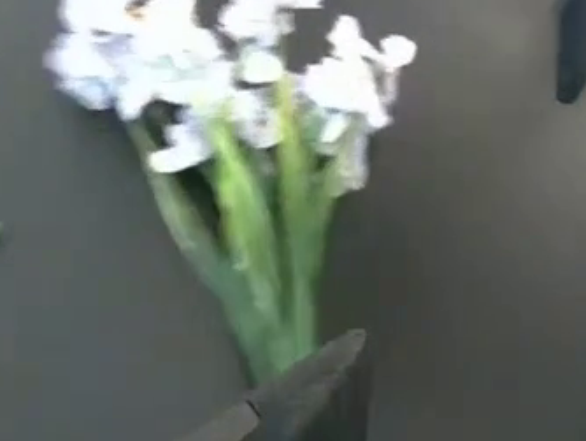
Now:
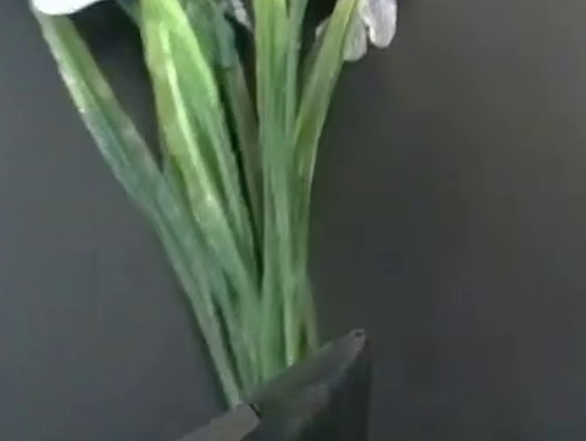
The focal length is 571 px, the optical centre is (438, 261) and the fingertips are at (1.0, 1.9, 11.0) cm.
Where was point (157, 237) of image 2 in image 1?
[221, 308]
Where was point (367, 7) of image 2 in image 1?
[347, 166]
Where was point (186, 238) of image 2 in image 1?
[241, 307]
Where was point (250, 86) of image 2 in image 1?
[280, 216]
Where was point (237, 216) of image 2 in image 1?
[273, 295]
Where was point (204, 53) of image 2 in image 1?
[254, 195]
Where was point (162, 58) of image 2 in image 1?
[225, 201]
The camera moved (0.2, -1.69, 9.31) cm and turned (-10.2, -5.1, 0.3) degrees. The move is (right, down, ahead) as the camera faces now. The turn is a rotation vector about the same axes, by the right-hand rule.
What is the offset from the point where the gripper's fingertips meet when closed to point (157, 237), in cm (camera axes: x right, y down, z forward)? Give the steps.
Same point in image 1: (221, 308)
Lens distortion: small
With the camera's turn undone = (221, 308) rotated by (10.2, 5.1, -0.3) degrees = (277, 207)
Shift in x = 277 - 157 = 120 px
Pixels from centre = 277 - 438 = -161 px
Depth = (focal length * move right - pixels from centre * move ahead) / shift = (571 * 0.2 - (-161) * 9.31) / 120 = (114.2 - (-1498.91)) / 120 = 1613.11 / 120 = 13.4 cm
Right of the camera = (x - centre x) * depth / focal length = (157 - 438) * 13.4 / 571 = -6.6 cm
Down from the camera = (y - centre y) * depth / focal length = (237 - 261) * 13.4 / 571 = -0.6 cm
From the fingertips = (right, down, depth) - fingertips = (-6.6, -0.6, 13.4) - (1.0, 1.9, 11.0) = (-7.6, -2.5, 2.4) cm
Between the fingers? no
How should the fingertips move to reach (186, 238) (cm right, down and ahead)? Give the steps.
Same point in image 1: (241, 307)
Lens distortion: small
With the camera's turn undone = (241, 307) rotated by (10.2, 5.1, -0.3) degrees = (296, 206)
Shift in x = 296 - 186 = 110 px
Pixels from centre = 296 - 438 = -142 px
Depth = (focal length * move right - pixels from centre * move ahead) / shift = (571 * 0.2 - (-142) * 9.31) / 110 = (114.2 - (-1322.02)) / 110 = 1436.22 / 110 = 13.1 cm
Right of the camera = (x - centre x) * depth / focal length = (186 - 438) * 13.1 / 571 = -5.8 cm
Down from the camera = (y - centre y) * depth / focal length = (238 - 261) * 13.1 / 571 = -0.5 cm
From the fingertips = (right, down, depth) - fingertips = (-5.8, -0.5, 13.1) - (1.0, 1.9, 11.0) = (-6.8, -2.4, 2.1) cm
Between the fingers? no
